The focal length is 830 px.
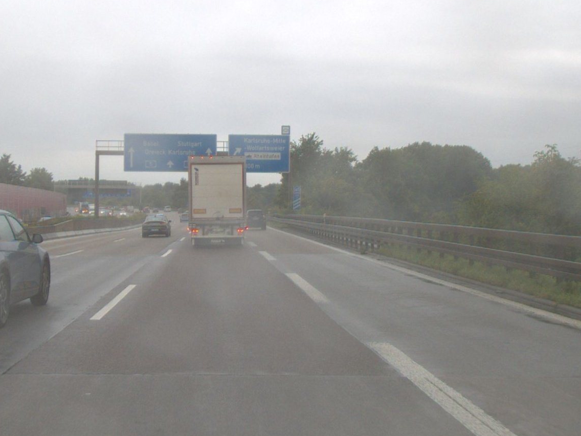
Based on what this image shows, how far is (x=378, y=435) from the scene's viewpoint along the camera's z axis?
591cm

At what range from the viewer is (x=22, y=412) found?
6.32 m

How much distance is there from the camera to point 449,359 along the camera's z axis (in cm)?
909

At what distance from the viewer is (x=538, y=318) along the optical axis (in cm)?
1314

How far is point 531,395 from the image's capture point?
7.44 m

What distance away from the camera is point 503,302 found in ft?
50.2

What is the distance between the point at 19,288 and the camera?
11.8 metres

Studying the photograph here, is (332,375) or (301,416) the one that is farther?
(332,375)

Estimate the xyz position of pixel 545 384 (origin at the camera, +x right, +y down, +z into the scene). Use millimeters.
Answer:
(2347, 1460, 7833)

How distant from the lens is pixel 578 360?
9284 millimetres

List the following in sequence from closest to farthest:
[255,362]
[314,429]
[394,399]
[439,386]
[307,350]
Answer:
[314,429] < [394,399] < [439,386] < [255,362] < [307,350]

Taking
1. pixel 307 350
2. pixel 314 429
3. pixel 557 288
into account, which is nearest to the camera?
pixel 314 429

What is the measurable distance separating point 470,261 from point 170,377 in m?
15.6

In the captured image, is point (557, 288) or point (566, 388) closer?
point (566, 388)

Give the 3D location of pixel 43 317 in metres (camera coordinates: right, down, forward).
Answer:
(-3.76, 1.44, 12.36)

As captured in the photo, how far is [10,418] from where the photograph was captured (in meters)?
6.12

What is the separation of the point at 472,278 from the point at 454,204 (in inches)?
601

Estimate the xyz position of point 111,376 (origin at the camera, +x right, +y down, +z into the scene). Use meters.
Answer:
(-1.71, 1.45, 7.81)

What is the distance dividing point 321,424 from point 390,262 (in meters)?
19.8

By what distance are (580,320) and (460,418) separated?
23.1 feet

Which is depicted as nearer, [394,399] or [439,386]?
[394,399]

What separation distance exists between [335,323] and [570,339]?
126 inches

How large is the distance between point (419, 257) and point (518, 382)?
17.5 meters
